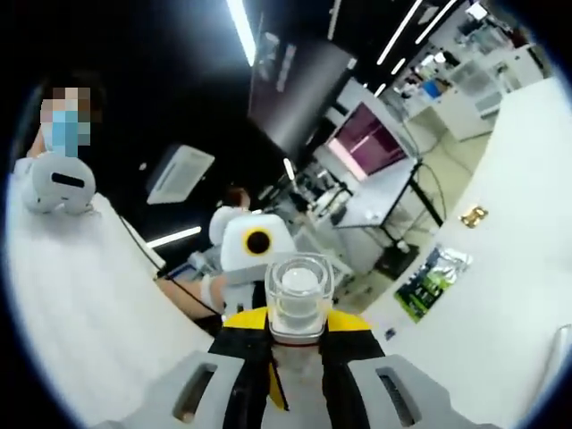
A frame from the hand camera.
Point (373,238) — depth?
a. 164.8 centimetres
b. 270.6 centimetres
a.
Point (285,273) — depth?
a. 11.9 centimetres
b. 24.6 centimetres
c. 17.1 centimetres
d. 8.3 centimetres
d.
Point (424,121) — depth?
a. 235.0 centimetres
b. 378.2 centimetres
a.
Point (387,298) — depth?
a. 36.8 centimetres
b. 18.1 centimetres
a.
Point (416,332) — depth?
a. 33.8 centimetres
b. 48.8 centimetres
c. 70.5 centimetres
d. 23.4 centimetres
d.
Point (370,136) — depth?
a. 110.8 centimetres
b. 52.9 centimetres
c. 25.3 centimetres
b.
